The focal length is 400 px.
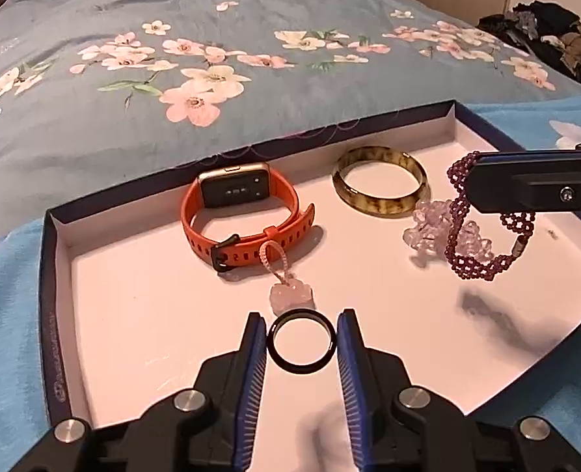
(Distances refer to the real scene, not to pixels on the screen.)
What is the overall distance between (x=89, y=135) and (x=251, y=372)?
0.399 meters

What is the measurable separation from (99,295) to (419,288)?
16.8 centimetres

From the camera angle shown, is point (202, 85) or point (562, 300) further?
point (202, 85)

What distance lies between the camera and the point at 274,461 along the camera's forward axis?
0.140 meters

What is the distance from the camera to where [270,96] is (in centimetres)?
47.5

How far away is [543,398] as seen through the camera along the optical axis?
15.0 centimetres

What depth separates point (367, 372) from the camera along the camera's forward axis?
92 millimetres

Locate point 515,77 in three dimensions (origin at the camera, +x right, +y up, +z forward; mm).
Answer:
(404, 281, 597)

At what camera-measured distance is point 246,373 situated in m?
0.093

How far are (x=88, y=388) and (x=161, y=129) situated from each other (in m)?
0.319

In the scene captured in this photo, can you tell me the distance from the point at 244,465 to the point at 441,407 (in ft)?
0.139

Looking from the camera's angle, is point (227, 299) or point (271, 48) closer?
point (227, 299)

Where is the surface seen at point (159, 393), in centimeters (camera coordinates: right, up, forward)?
(-5.8, -6.9, 16.0)

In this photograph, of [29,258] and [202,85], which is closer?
[29,258]

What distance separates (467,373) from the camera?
163 mm

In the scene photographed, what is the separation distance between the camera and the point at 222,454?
68mm

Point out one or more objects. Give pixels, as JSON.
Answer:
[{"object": "hanging purple bead bracelet", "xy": [484, 251]}, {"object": "flat-lying black ring", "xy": [300, 342]}]

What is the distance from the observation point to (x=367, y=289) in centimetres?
19.9
